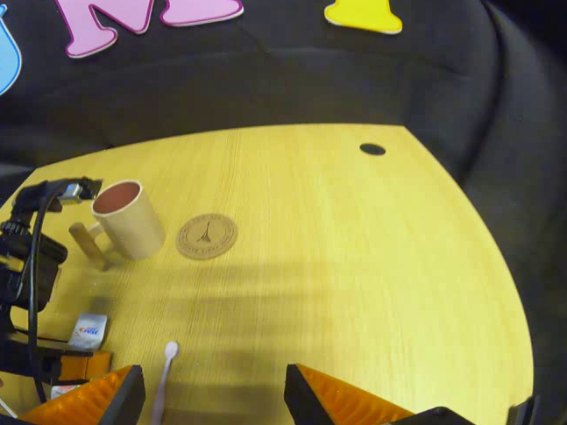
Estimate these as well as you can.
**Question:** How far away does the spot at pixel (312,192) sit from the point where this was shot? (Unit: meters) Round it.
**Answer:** 0.45 m.

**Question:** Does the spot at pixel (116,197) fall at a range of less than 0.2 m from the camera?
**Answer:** No.

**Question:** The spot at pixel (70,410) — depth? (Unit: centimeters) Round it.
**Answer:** 6 cm.

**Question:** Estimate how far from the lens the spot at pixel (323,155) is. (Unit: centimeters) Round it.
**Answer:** 55 cm.

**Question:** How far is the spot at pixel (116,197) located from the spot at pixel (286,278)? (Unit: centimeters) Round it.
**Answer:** 26 cm.

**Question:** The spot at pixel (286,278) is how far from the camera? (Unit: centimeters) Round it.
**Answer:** 32 cm.

